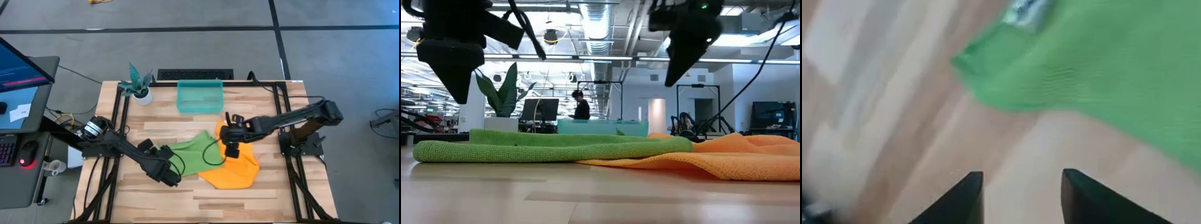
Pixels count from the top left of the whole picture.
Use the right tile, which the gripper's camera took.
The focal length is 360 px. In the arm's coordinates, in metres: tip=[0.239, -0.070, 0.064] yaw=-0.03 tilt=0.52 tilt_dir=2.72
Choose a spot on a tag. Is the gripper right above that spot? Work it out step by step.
Tag: pixel (1026, 3)
Going straight down, the gripper lands at: (1082, 141)
Gap right in the image ≈ -0.027 m
Gap up in the image ≈ 0.065 m
Image right, in the arm's axes = (cos(yaw), sin(yaw)) = (cos(-0.03), sin(-0.03)) = (1.000, -0.030)
Image up, in the arm's axes = (-sin(yaw), cos(yaw)) = (0.030, 1.000)
Move = gap right * image right + gap up * image up = -0.027 * (1.000, -0.030) + 0.065 * (0.030, 1.000) = (-0.025, 0.066) m
Target = tip + move = (0.239, -0.070) + (-0.025, 0.066) = (0.214, -0.004) m
Length of the move = sqrt((-0.025)^2 + 0.066^2) = 0.071 m
Lined up (within 0.02 m)? 0.071 >= 0.02, so no
